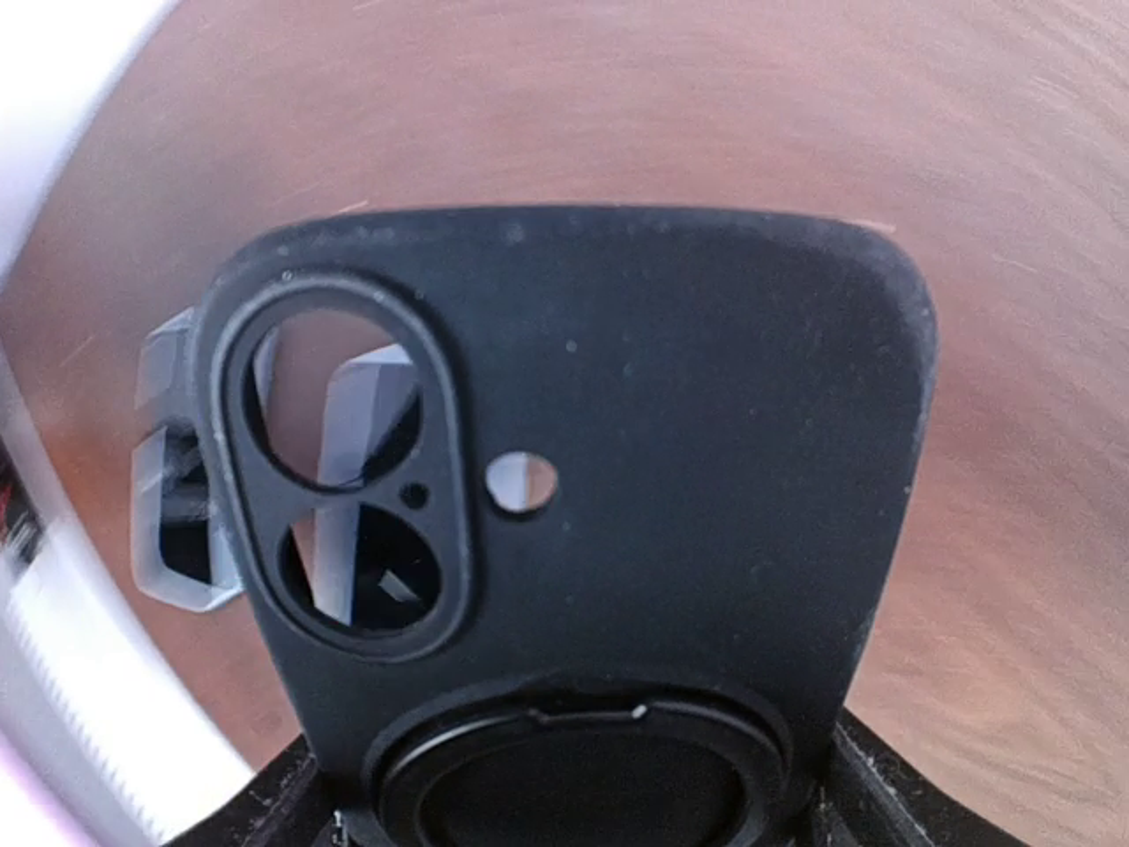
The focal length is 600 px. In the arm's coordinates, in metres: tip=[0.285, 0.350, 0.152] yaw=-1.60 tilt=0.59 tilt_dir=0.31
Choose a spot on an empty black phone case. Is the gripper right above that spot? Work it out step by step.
Empty black phone case: pixel (671, 475)
Where the gripper would land: (583, 739)
Gap right in the picture ≈ 0.018 m
Gap up in the picture ≈ 0.044 m
Picture right, in the arm's axes = (cos(yaw), sin(yaw)) = (cos(-1.60), sin(-1.60)) = (-0.029, -1.000)
Picture up, in the arm's axes = (-sin(yaw), cos(yaw)) = (1.000, -0.029)
Move = gap right · picture right + gap up · picture up = 0.018 · (-0.029, -1.000) + 0.044 · (1.000, -0.029) = (0.043, -0.019) m
Target = tip + move = (0.285, 0.350) + (0.043, -0.019) = (0.328, 0.331) m
Distance to move = √(0.043² + (-0.019)²) = 0.047 m
Lined up (within 0.02 m)? 0.047 ≥ 0.02, so no
